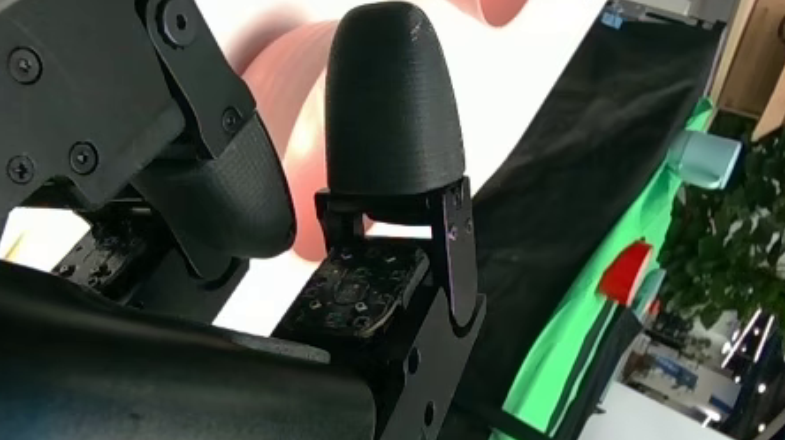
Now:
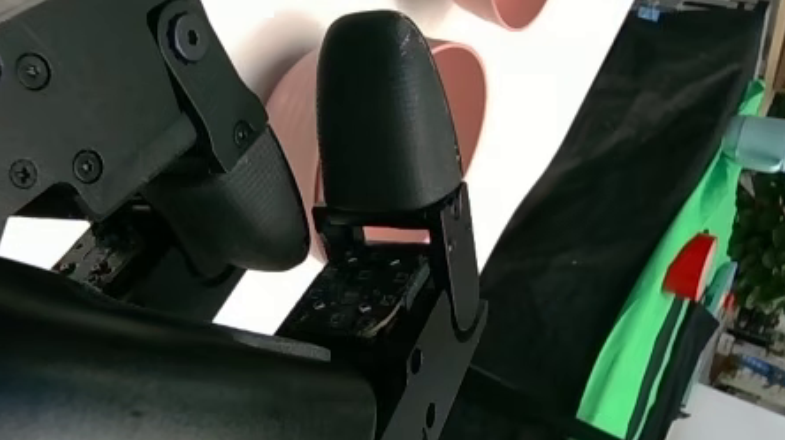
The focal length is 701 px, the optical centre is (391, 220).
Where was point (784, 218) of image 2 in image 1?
[710, 229]
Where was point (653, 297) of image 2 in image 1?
[587, 298]
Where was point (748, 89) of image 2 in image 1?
[697, 105]
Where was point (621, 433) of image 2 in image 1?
[542, 426]
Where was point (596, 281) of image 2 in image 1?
[535, 279]
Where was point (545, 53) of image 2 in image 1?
[514, 52]
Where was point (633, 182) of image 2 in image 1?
[580, 185]
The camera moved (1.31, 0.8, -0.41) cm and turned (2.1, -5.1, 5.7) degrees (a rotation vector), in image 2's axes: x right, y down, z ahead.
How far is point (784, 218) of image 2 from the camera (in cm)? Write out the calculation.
Match in image 1: (710, 229)
Lens distortion: small
Without the rotation = (710, 229) rotated by (-2.1, 5.1, -5.7) degrees = (789, 219)
Parallax in x = 789 - 784 = 5 px, too small to triangulate
Depth by eye ≈ 270.3 cm
